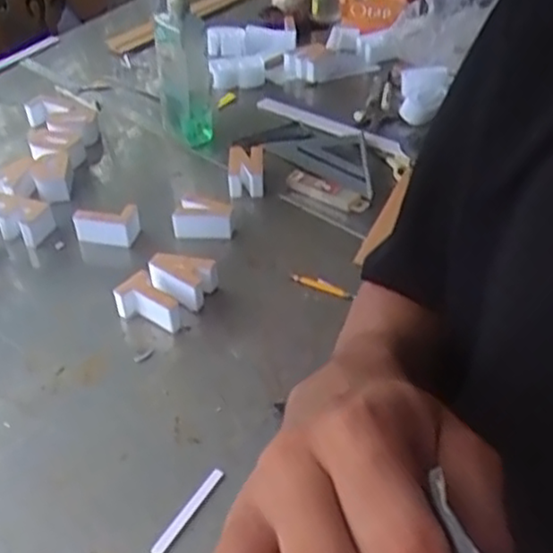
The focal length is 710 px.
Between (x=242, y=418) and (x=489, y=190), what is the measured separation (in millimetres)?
538

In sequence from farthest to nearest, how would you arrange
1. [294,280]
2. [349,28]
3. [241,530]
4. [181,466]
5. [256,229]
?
1. [349,28]
2. [256,229]
3. [294,280]
4. [181,466]
5. [241,530]

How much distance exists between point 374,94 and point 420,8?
18.0 cm

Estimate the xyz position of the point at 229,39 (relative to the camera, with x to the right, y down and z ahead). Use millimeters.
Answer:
(-98, -492, 1488)

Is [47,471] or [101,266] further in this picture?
[101,266]

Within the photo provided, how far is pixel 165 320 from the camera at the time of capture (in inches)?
35.65

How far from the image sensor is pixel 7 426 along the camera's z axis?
31.90 inches

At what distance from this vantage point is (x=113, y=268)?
1046mm

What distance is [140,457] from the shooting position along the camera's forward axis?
75.9 centimetres

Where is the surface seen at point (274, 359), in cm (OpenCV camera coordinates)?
(-0.3, 10.3, 87.5)

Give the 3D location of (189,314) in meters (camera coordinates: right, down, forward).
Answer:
(-0.114, 0.050, 0.923)

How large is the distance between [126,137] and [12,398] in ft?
2.642

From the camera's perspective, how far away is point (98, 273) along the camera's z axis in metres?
1.037

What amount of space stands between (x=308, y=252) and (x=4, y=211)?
1.542 feet

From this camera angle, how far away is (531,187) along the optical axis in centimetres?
30.4

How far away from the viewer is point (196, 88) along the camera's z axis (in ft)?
3.860

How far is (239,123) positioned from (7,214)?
44.3cm

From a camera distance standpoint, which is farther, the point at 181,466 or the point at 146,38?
the point at 146,38

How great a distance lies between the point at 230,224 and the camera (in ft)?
3.463

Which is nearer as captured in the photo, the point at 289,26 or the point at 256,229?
the point at 256,229

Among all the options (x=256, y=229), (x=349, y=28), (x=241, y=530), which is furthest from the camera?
(x=349, y=28)

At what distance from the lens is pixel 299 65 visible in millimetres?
1445

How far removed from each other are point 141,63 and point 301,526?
1.457 metres
